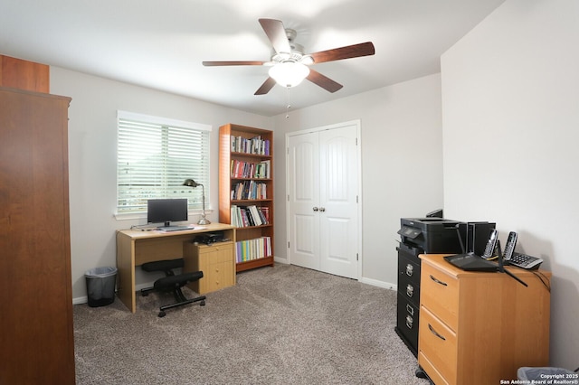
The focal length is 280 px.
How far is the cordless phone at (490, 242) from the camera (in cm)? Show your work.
Opposite edges: (496, 229), (486, 259)
Physical span across the line of sight ≈ 18.3 cm
Span in pixels = √((496 - 486)² + (259 - 229)²) = 32 px
Distance = focal length × physical span / span in pixels = 280 × 18.3 / 32 = 160.1 cm
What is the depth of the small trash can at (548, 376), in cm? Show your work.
Opposite edges: (516, 375), (578, 375)
Physical span across the line of sight ≈ 28.7 cm
Span in pixels = 578 - 516 = 62 px
Distance = focal length × physical span / span in pixels = 280 × 28.7 / 62 = 129.6 cm
